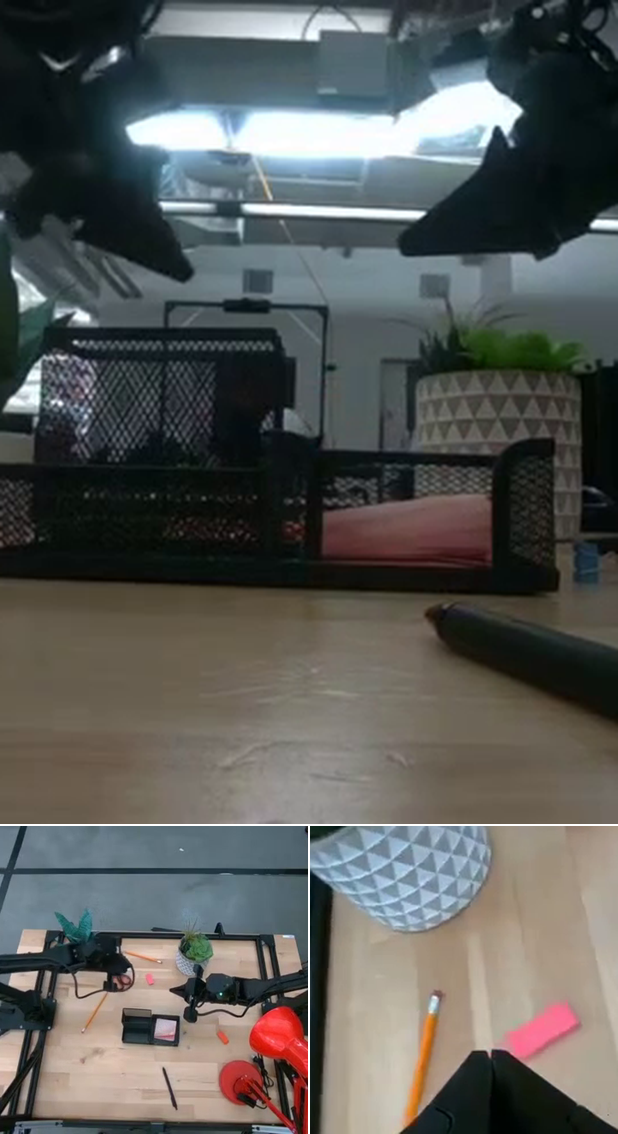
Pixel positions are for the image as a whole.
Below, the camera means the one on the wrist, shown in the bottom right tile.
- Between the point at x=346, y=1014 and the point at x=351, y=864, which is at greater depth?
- the point at x=346, y=1014
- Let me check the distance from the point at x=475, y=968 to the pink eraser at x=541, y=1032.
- around 7.7 cm
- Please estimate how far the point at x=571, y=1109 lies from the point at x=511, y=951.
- around 25.6 cm
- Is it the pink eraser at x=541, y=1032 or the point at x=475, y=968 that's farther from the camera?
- the point at x=475, y=968
